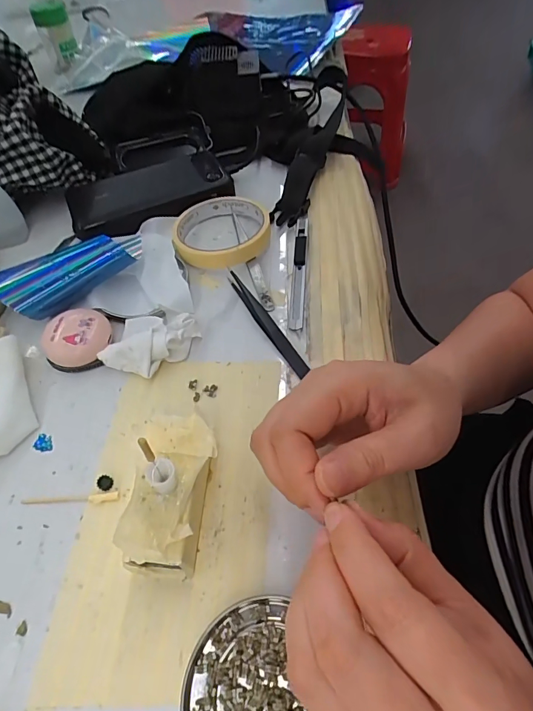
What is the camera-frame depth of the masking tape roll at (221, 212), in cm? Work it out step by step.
Edges: (172, 233), (270, 233)
Physical span across the view ≈ 9.0 cm
Apparent span = 270 − 172 = 98 px
Focal length ≈ 410 px
Distance = focal length × physical span ÷ apparent span = 410 × 9.0 ÷ 98 = 37.7 cm
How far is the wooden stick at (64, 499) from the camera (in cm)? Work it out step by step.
Edges: (22, 503), (119, 495)
Physical span across the view ≈ 5.9 cm
Apparent span = √((119 − 22)² + (503 − 495)²) = 97 px
Distance = focal length × physical span ÷ apparent span = 410 × 5.9 ÷ 97 = 24.9 cm
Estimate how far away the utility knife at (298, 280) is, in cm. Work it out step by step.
Edges: (300, 217), (295, 331)
Physical span across the view ≈ 9.8 cm
Apparent span = √((300 − 295)² + (331 − 217)²) = 114 px
Distance = focal length × physical span ÷ apparent span = 410 × 9.8 ÷ 114 = 35.2 cm
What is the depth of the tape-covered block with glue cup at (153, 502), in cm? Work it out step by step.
Edges: (194, 412), (162, 574)
Physical span across the view ≈ 9.1 cm
Apparent span = √((194 − 162)² + (574 − 412)²) = 165 px
Distance = focal length × physical span ÷ apparent span = 410 × 9.1 ÷ 165 = 22.6 cm
